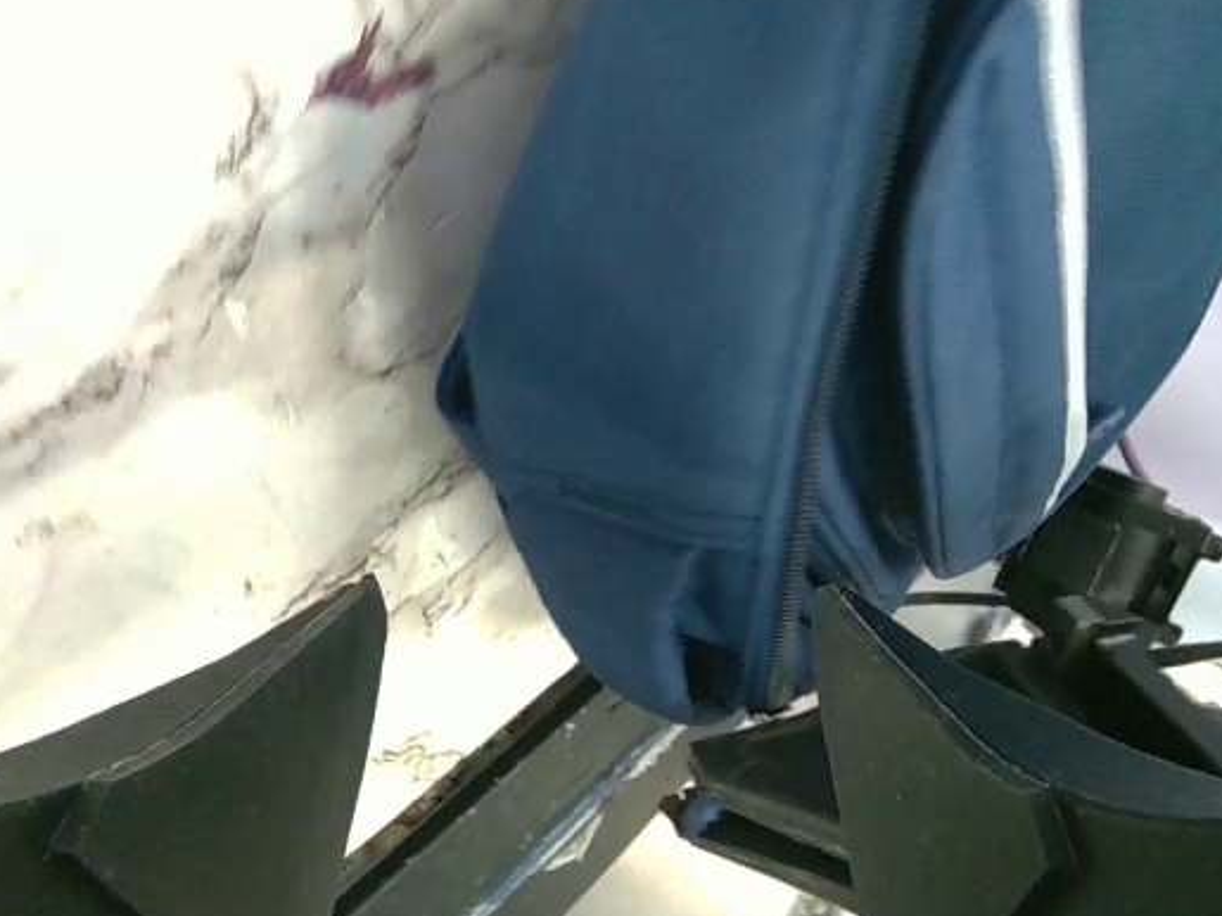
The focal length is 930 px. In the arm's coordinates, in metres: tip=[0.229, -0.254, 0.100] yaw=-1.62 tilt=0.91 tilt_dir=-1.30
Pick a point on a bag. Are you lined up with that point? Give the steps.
Bag: pixel (881, 202)
Going straight down, the gripper lands at: (288, 427)
Offset right in the image ~ 0.063 m
Offset up in the image ~ 0.050 m
Image right, in the arm's axes = (cos(yaw), sin(yaw)) = (cos(-1.62), sin(-1.62)) = (-0.049, -0.999)
Image up, in the arm's axes = (-sin(yaw), cos(yaw)) = (0.999, -0.049)
Move = offset right * image right + offset up * image up = 0.063 * (-0.049, -0.999) + 0.050 * (0.999, -0.049) = (0.047, -0.065) m
Target = tip + move = (0.229, -0.254) + (0.047, -0.065) = (0.276, -0.319) m
Distance to move = sqrt(0.047**2 + (-0.065)**2) = 0.080 m
Lined up (within 0.02 m)? 0.080 >= 0.02, so no
